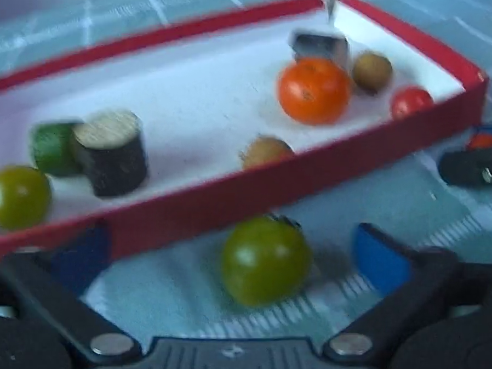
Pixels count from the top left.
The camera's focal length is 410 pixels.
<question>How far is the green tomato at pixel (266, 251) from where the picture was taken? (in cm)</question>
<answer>14.0 cm.</answer>
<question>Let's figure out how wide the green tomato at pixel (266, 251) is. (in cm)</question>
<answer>3.4 cm.</answer>
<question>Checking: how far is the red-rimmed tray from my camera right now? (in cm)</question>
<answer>30.4 cm.</answer>
